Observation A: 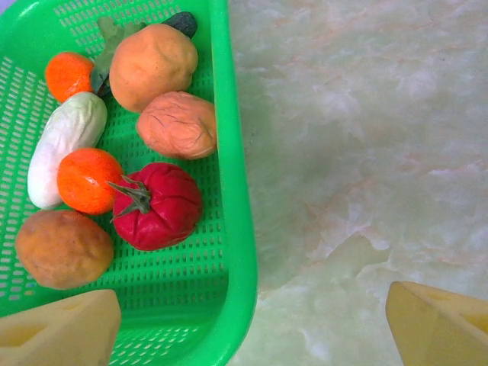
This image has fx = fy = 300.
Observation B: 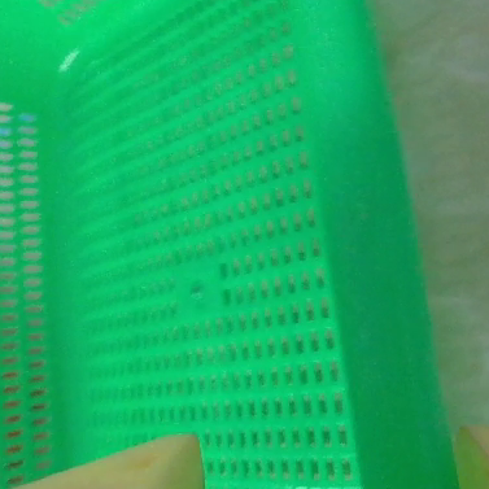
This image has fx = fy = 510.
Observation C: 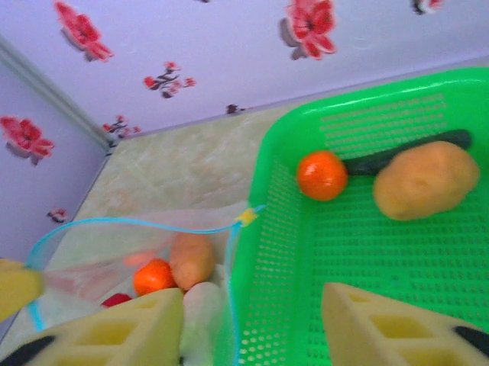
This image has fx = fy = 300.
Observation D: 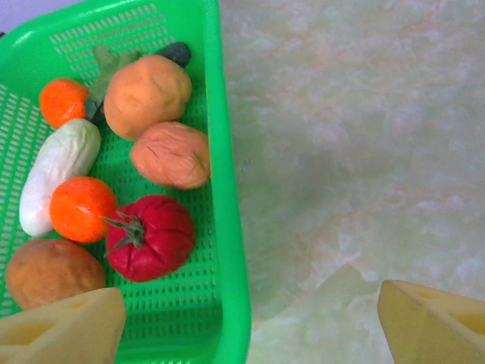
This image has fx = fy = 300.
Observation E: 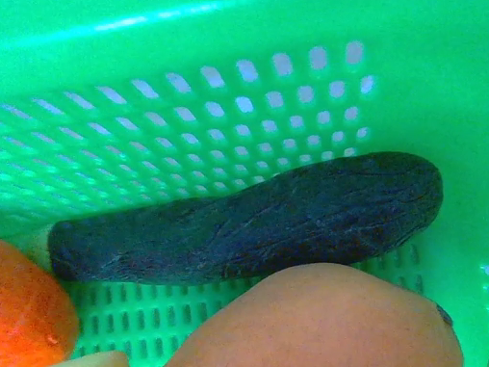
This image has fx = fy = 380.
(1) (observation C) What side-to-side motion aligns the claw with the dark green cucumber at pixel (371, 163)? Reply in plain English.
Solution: That's 15.0 centimeters right.
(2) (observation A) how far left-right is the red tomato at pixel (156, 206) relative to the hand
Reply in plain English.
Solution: Around 6.8 centimeters left.
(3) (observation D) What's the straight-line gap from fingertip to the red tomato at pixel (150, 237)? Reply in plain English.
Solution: approx 14.8 centimeters
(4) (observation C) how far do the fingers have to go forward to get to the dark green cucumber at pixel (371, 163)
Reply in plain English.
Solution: Estimated 26.9 centimeters.
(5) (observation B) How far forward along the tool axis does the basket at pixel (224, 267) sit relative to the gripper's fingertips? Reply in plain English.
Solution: The basket at pixel (224, 267): 13.9 centimeters.
